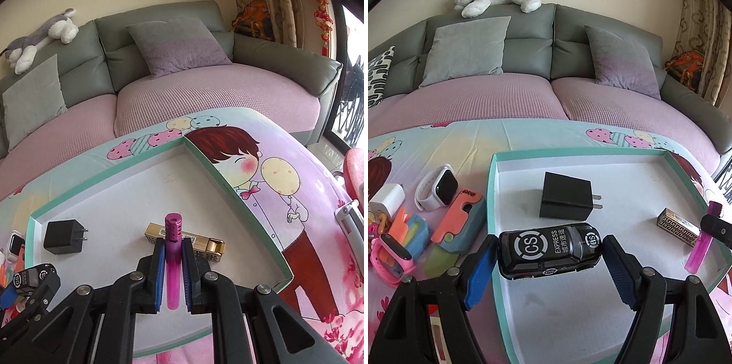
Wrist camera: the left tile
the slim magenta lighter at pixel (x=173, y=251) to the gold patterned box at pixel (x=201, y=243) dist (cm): 6.1
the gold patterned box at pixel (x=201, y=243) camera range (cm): 15.5
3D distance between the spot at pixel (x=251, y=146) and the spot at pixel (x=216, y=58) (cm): 68.5
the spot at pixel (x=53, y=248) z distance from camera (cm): 16.5
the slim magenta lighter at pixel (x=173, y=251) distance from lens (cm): 10.1
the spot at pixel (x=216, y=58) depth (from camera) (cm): 67.0
